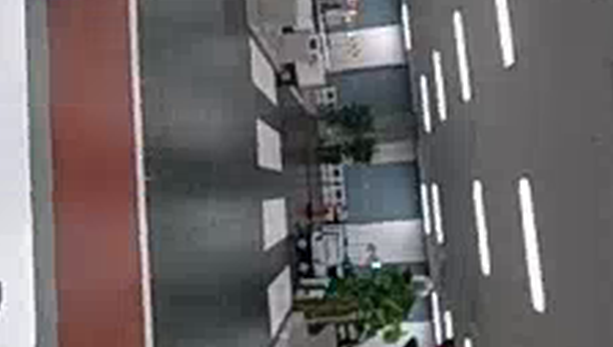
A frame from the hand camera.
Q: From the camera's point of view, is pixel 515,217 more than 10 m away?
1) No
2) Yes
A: 1
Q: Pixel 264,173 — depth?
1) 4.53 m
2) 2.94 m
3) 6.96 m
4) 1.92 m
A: 3
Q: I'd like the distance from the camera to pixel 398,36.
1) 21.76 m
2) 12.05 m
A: 2
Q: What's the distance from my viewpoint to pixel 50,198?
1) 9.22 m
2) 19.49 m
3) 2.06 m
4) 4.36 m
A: 3
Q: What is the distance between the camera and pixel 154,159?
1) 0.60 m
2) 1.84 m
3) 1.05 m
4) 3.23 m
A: 4
